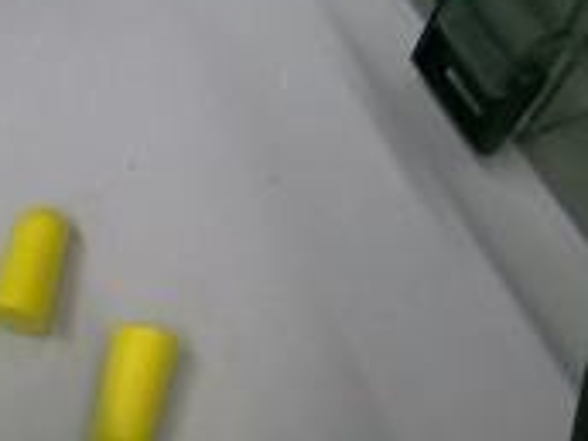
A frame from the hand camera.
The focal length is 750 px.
1. Distance of point (275, 278) from the lens (cm)? Roughly is fine.
Close to 15 centimetres.
2. Point (176, 329) vs point (422, 11): is the first one farther from the camera? Return a boolean.
False
3. Let me know the depth of point (391, 237). (Unit: cm) Roughly is fine.
It's about 16 centimetres away.
4. Point (432, 360) is it farther from camera than point (374, 8)? Return a boolean.
False
5. Point (401, 305) — depth (cm)? Roughly is fine.
I'd estimate 15 centimetres.
6. Can you estimate how far point (176, 329) is from point (391, 237) (cm)? Roughly is fine.
Around 5 centimetres, point to point.
